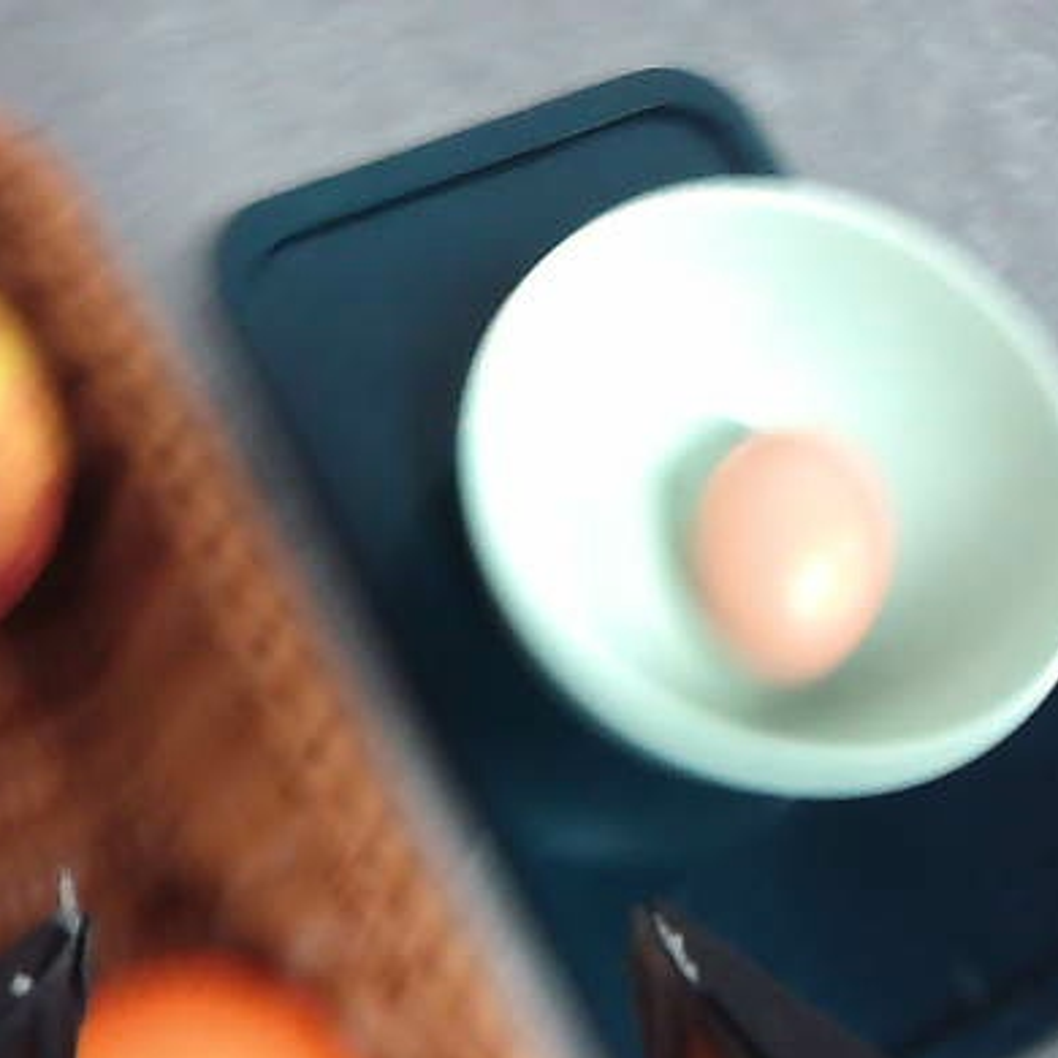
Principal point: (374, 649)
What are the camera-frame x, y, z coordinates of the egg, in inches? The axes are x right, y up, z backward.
4.2, 1.3, -12.2
